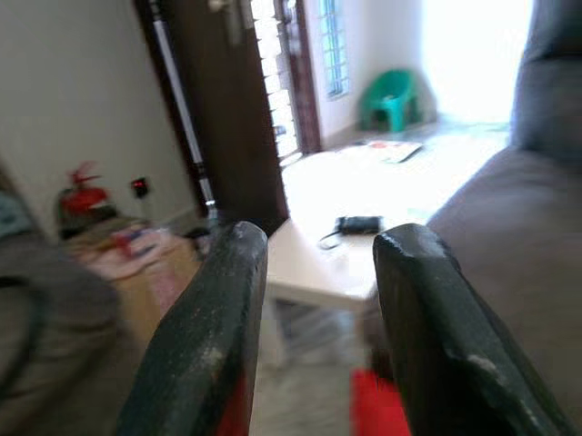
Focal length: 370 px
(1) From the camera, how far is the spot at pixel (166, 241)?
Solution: 35.9 in
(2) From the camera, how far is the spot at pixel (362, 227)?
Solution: 37.1 in
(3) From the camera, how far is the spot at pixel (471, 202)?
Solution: 24.2 in
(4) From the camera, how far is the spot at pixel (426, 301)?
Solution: 2.6 in
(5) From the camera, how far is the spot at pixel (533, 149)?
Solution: 30.8 in
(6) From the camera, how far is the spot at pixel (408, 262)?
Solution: 3.1 in
